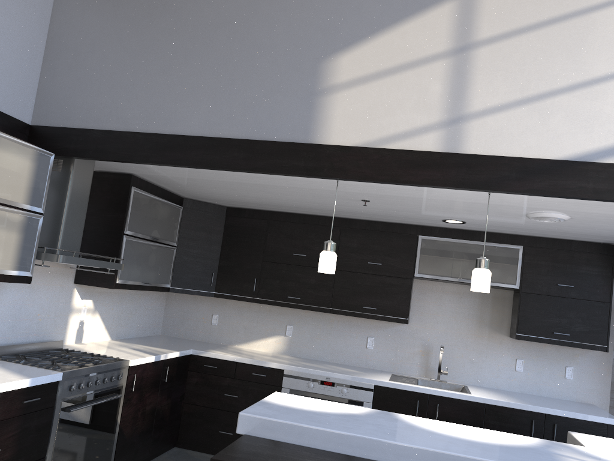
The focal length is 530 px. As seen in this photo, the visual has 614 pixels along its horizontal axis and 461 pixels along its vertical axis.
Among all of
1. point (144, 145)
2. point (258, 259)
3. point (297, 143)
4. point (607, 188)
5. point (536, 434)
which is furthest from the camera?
point (258, 259)

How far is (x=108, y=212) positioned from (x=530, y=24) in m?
3.22

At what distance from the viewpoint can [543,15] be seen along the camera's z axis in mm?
2921

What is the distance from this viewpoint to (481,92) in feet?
9.65

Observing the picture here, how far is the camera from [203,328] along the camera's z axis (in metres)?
5.57

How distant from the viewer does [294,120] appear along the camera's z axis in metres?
3.16

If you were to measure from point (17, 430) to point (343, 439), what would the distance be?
1777 mm

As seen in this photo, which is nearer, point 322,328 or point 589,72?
point 589,72

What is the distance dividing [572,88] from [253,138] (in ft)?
5.87

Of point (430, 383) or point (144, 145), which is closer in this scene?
point (144, 145)

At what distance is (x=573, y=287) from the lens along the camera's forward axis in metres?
4.55

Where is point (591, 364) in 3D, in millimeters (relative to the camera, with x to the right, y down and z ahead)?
(2539, 1117, 4745)

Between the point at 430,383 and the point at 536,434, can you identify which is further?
the point at 430,383

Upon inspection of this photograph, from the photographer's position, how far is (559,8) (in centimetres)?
291

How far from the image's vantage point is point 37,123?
354 cm

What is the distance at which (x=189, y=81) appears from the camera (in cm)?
334

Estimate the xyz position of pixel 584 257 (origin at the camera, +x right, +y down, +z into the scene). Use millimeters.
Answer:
(2378, 158, 4560)

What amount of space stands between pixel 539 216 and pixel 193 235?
121 inches

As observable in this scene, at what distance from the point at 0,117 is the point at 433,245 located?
11.5ft

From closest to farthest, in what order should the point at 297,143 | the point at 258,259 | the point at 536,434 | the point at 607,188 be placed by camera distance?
the point at 607,188 < the point at 297,143 < the point at 536,434 < the point at 258,259

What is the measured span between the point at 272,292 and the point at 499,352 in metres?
2.19

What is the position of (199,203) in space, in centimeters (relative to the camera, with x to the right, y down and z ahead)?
(-105, -35, 517)

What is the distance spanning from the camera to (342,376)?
454 cm
